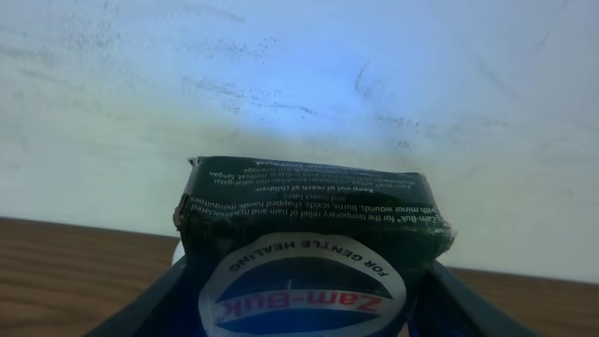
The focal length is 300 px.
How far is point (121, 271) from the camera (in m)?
0.225
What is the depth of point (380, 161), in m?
0.212
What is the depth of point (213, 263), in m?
0.072
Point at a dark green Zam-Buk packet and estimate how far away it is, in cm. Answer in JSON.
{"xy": [314, 239], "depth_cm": 7.0}
